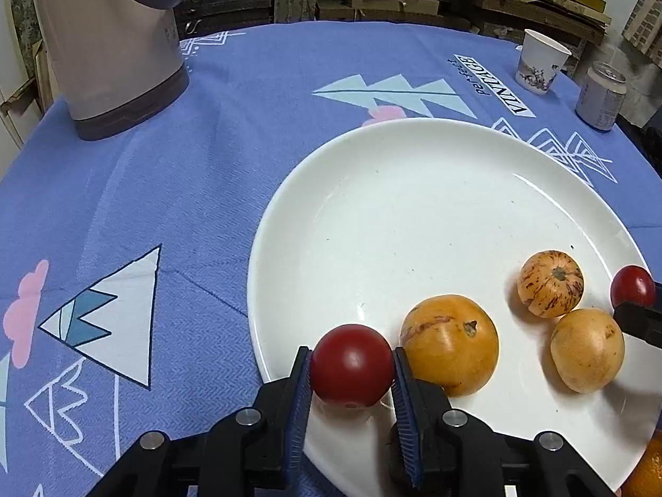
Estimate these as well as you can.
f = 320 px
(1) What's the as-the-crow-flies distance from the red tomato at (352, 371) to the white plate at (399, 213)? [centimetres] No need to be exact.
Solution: About 12 cm apart.
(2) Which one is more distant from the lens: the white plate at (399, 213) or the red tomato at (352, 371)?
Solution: That's the white plate.
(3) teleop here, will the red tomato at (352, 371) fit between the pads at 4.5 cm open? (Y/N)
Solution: Y.
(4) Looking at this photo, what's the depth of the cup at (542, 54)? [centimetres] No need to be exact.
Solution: Close to 30 cm.
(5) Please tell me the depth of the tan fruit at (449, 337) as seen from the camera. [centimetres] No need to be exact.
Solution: It's 12 cm away.
